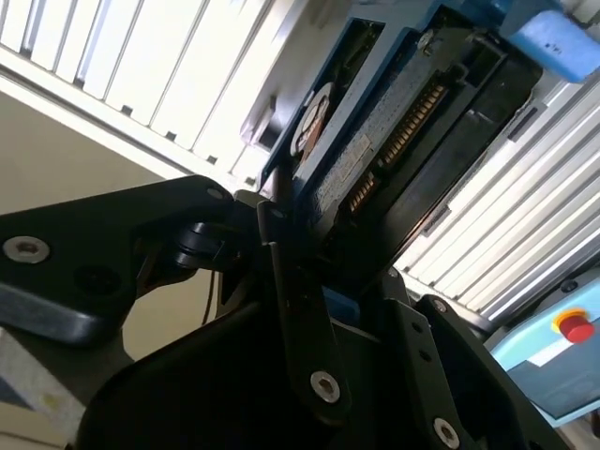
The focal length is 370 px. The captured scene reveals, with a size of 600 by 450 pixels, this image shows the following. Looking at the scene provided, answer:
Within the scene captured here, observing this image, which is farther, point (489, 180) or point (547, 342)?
point (547, 342)

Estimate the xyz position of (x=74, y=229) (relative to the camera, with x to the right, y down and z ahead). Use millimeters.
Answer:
(-44, 0, 71)

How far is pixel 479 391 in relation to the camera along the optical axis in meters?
0.09

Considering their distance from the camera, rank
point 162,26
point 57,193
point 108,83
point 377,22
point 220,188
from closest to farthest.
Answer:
point 220,188
point 377,22
point 162,26
point 108,83
point 57,193

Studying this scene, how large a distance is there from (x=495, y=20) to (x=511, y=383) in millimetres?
91

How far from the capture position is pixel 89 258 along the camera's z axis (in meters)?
0.07

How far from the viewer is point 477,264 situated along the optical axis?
0.41 meters

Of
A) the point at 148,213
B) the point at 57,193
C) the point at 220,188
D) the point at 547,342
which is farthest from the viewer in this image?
the point at 547,342

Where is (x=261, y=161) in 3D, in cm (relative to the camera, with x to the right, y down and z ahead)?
(-3.6, -6.1, 33.9)

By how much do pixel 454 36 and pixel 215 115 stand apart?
0.26 meters

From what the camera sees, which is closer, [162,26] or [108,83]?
[162,26]

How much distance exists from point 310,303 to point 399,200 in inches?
1.59

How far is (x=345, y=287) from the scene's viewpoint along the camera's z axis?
0.11 meters

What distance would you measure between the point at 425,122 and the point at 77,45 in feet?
0.99

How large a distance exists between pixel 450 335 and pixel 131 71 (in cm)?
30.5

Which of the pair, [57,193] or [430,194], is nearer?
[430,194]

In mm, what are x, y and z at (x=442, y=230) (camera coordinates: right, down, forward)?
(148, 2, 384)

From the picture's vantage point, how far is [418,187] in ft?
0.32

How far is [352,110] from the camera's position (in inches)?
4.83

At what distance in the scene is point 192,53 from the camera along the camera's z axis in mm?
290

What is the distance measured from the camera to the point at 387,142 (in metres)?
0.10

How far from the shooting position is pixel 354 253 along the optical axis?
11.0 cm

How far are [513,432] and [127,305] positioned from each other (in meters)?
0.08
